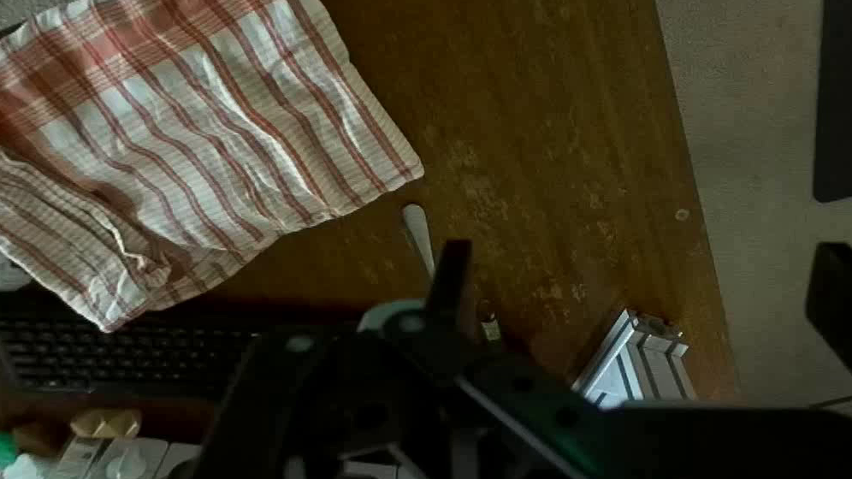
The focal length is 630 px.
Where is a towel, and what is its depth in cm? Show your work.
Location: (198, 91)
Endpoints: (61, 7), (224, 281)
Size in pixels = √((224 − 61)² + (281 − 7)²) = 319 px
Physical size ≈ 29.6 cm
Depth = focal length × physical size / size in pixels = 630 × 29.6 / 319 = 58.5 cm
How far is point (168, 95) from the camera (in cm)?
53.7
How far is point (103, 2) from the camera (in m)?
0.501
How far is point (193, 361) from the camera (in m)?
0.702
